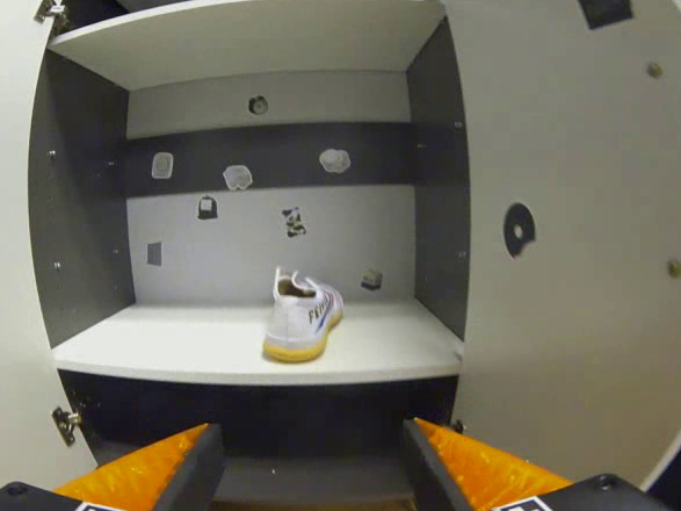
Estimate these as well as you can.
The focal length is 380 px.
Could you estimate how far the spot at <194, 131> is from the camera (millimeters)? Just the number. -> 547
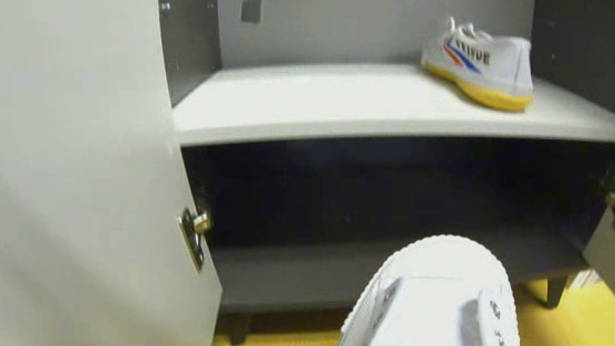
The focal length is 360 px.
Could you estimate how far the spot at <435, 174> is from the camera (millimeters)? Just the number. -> 529
